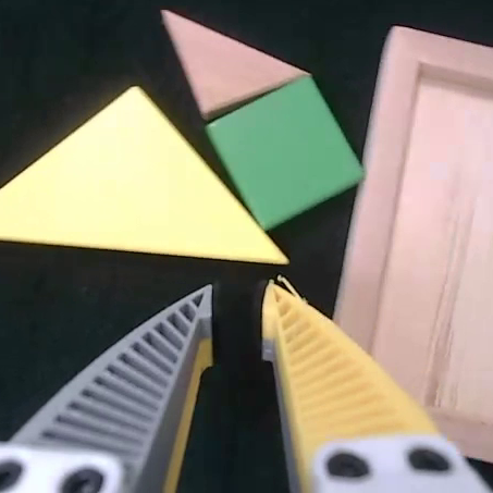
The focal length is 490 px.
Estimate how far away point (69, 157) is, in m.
0.157
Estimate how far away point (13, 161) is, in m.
0.158
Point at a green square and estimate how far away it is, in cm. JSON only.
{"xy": [283, 151], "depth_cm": 15.4}
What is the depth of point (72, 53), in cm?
16.4
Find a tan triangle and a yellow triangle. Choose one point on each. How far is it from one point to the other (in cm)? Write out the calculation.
Tan triangle: pixel (223, 64), depth ≈ 16.3 cm
Yellow triangle: pixel (115, 188), depth ≈ 15.6 cm
Difference across the image ≈ 5.4 cm
Depth difference = 16.3 - 15.6 = 0.7 cm
Total distance = √(difference across the image² + depth difference²) = √(5.4² + 0.7²) = 5.4 cm
